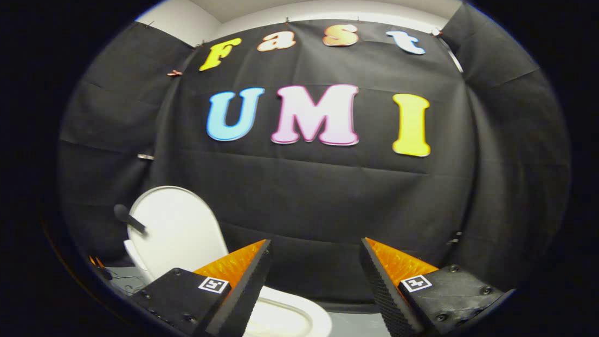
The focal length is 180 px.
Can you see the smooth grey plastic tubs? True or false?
False
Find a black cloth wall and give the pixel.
(313, 201)
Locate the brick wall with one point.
I can't find the brick wall in this picture.
